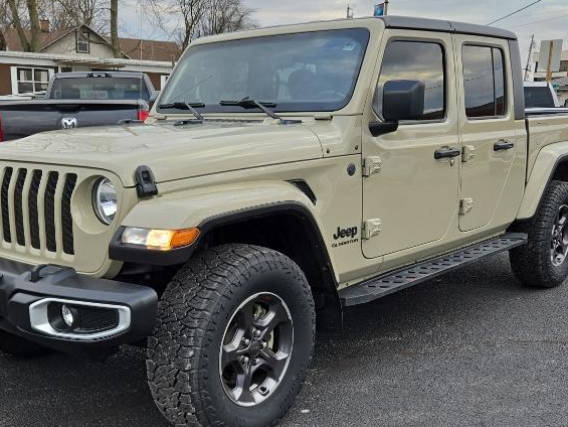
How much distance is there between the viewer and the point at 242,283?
306 cm

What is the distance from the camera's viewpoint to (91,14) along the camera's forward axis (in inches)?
1716

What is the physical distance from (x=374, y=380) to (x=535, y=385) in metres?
0.89

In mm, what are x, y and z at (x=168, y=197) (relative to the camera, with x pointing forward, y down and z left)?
(2967, -62, 477)

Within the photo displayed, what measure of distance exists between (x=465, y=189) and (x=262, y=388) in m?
2.10

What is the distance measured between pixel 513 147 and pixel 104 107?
5611mm

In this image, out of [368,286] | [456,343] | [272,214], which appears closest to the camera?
[272,214]

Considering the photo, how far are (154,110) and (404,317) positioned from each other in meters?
2.26

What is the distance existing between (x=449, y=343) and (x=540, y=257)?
1.51m

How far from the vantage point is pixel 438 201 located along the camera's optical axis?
14.6ft

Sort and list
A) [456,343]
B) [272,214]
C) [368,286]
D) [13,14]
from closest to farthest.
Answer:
[272,214] → [368,286] → [456,343] → [13,14]

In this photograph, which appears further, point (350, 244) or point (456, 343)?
point (456, 343)

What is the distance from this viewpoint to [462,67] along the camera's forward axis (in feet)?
15.7

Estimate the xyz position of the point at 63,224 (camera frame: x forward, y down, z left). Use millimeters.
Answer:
(3055, 46, 942)

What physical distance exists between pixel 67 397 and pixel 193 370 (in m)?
1.18

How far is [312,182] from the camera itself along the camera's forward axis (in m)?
3.55

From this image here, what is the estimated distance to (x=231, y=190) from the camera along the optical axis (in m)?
3.16

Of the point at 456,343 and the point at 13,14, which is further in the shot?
the point at 13,14

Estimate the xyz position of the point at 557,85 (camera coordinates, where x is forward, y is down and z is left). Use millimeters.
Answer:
(52626, -8908, -19196)

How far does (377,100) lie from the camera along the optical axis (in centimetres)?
397

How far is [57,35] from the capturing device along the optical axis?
49.4 m

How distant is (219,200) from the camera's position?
3.03 meters

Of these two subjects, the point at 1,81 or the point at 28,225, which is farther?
the point at 1,81
